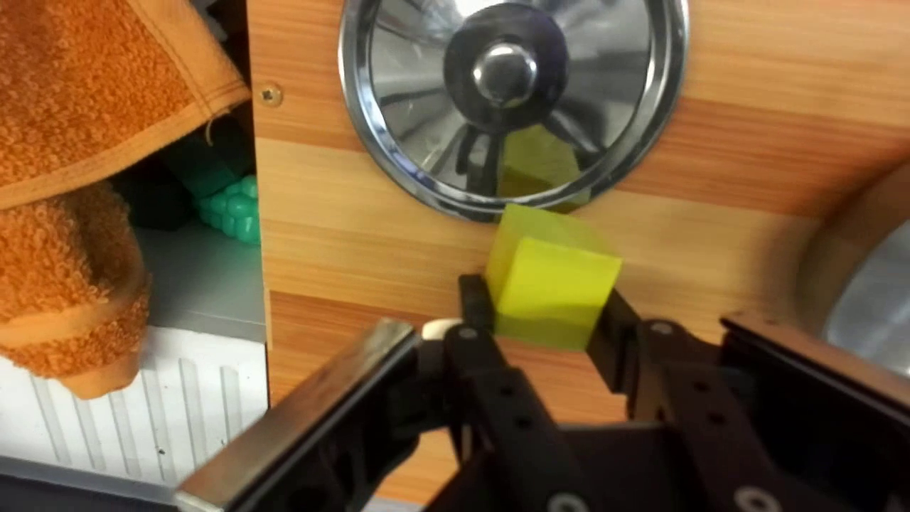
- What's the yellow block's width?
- around 1.5 in
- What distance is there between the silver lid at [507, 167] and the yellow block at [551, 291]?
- around 1.8 in
